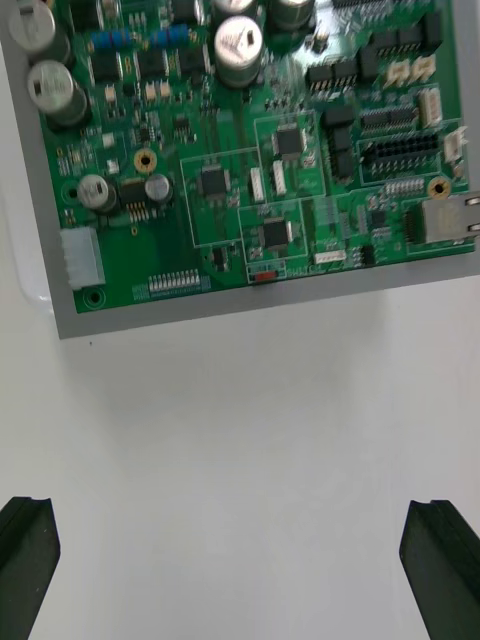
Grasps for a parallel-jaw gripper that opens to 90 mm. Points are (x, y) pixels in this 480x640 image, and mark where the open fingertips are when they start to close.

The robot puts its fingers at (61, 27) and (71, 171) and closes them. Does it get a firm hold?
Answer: No

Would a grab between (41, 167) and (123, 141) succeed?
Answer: No

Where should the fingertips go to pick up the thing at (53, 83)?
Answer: [[29, 116], [100, 84]]

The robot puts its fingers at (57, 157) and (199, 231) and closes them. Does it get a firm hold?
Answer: Yes

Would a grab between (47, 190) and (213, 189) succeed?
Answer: Yes

